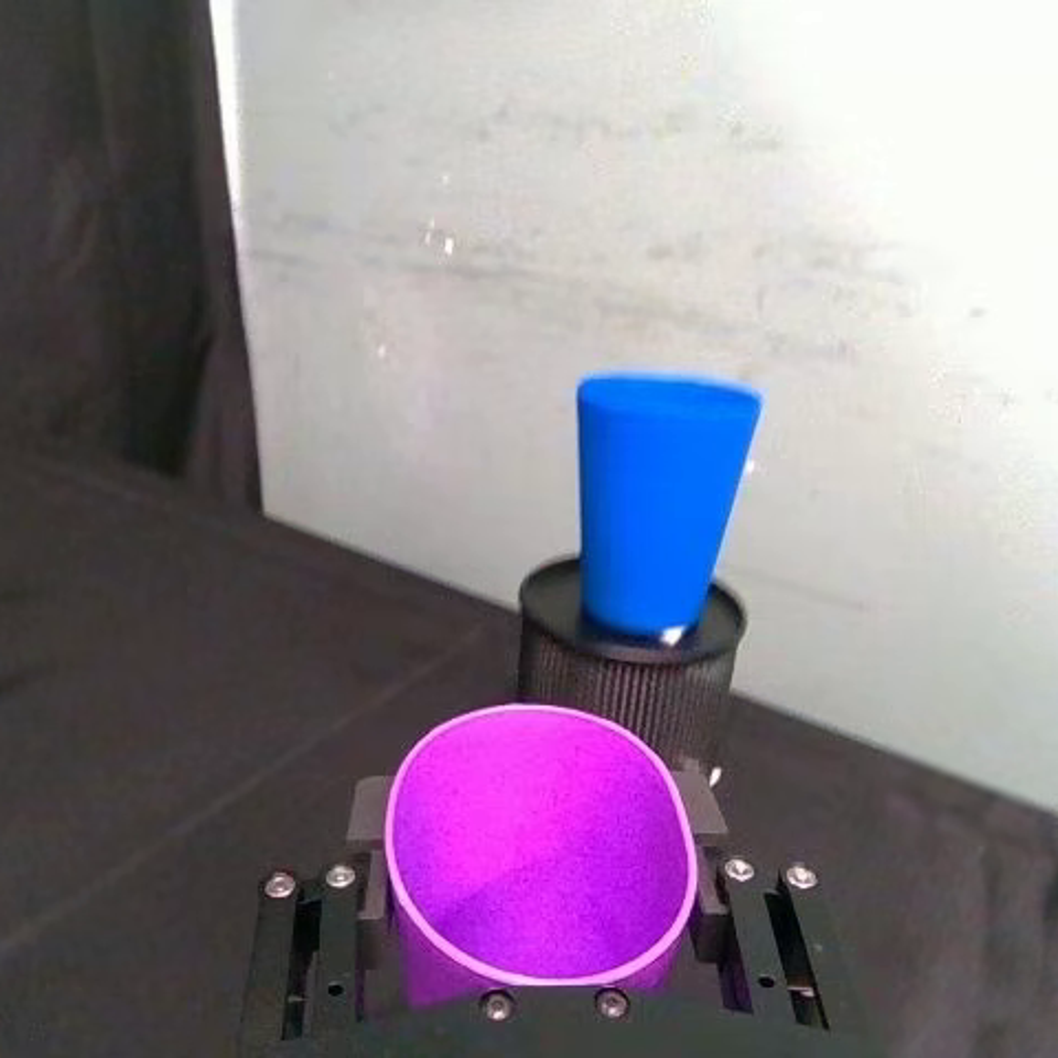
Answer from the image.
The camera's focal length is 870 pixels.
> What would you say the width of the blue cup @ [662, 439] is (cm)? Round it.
Edge to edge, the blue cup @ [662, 439] spans 5 centimetres.
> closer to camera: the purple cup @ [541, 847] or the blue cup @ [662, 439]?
Measured from the camera, the closer of the purple cup @ [541, 847] and the blue cup @ [662, 439] is the purple cup.
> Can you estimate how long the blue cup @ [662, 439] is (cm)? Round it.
Based on the photo, the length of the blue cup @ [662, 439] is estimated at 10 centimetres.
